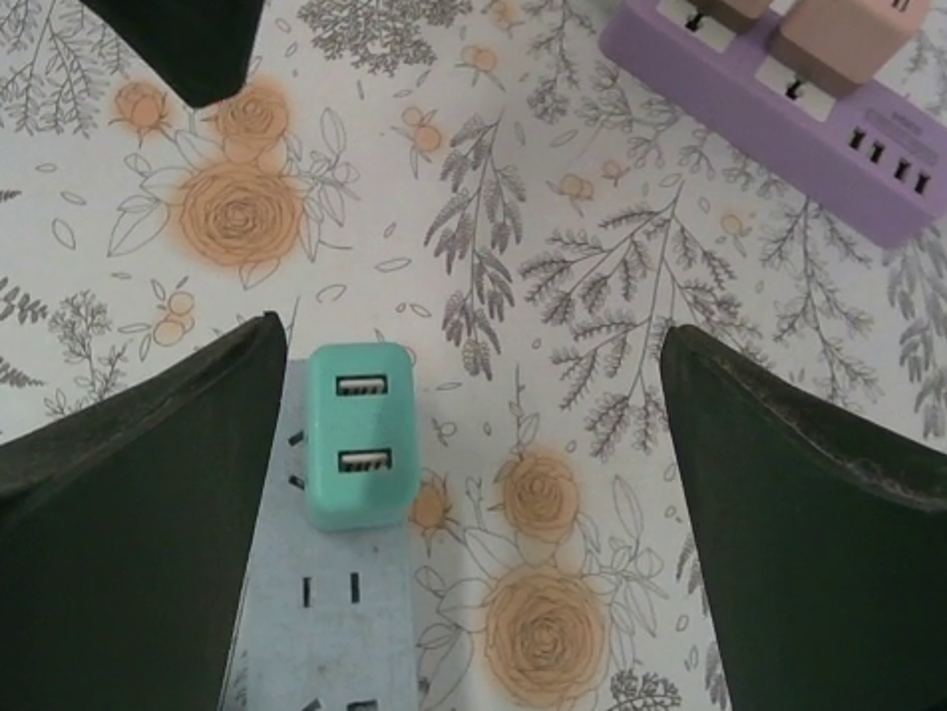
Prompt: Tell the distance of the fingers tips to the grey-blue socket strip at 327,640.
Response: 11.0cm.

Prompt: Checking alignment with the teal plug at 351,441: does the arm go left or right?
Response: Left.

Prompt: How far ahead of the fingertips, along the gripper's axis, is the purple strip at 874,144?
Response: 15.8cm.

